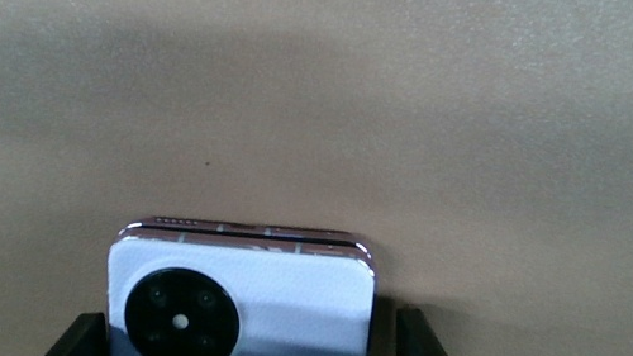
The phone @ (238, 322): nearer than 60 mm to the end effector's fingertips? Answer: Yes
